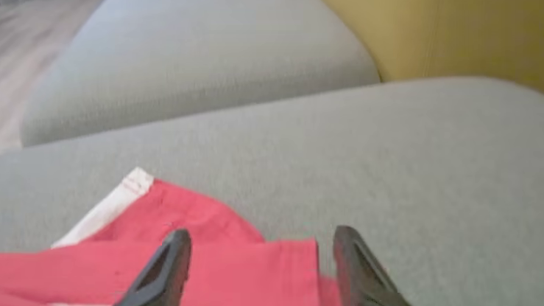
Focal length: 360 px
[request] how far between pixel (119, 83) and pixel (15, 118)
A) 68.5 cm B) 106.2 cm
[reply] B)
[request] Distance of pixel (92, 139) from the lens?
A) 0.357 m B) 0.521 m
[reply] A)
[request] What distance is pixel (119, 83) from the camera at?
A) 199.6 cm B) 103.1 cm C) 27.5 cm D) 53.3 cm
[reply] D)
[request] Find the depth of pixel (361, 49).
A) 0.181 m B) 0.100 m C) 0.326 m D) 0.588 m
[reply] D)
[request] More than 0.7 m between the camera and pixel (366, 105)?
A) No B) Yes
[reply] A)
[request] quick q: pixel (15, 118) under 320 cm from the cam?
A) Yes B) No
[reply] A)
